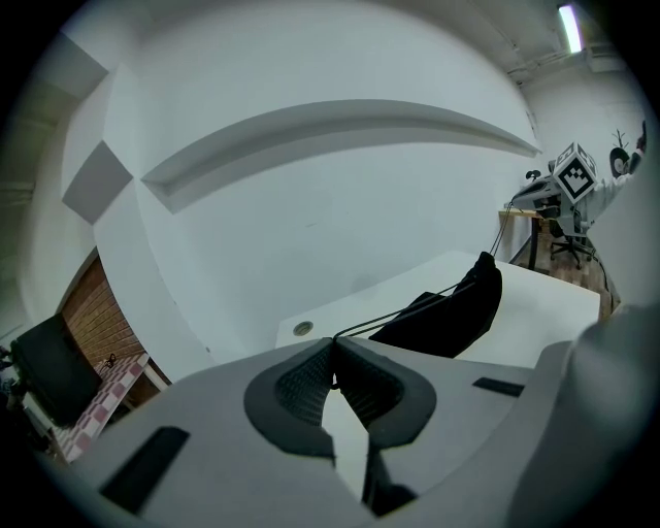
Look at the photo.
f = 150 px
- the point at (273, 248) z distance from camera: 64.3 cm.
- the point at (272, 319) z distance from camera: 70.6 cm.
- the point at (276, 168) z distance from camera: 57.5 cm.
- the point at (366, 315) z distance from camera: 43.6 cm.
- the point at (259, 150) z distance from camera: 53.9 cm.
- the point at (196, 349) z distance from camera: 46.7 cm.
